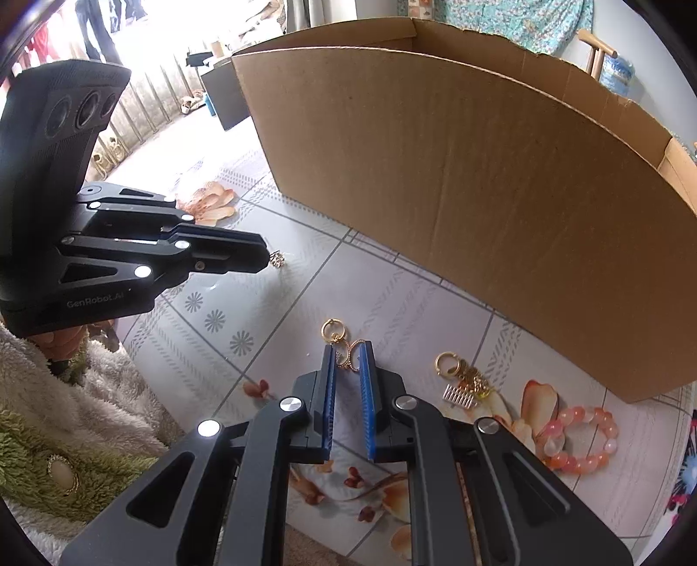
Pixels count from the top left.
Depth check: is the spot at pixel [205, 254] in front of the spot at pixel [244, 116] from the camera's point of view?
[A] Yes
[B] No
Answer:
A
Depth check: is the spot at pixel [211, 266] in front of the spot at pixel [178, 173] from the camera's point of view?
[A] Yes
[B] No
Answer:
A
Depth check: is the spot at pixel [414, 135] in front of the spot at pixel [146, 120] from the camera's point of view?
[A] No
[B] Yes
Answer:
B
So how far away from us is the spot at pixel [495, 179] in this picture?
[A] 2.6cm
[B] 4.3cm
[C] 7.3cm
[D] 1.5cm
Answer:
C
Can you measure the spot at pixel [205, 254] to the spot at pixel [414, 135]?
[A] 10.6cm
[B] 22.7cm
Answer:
A
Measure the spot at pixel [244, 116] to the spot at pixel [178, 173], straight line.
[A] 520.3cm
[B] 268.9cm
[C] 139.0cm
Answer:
C
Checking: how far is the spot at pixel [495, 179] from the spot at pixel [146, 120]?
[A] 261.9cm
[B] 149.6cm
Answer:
A
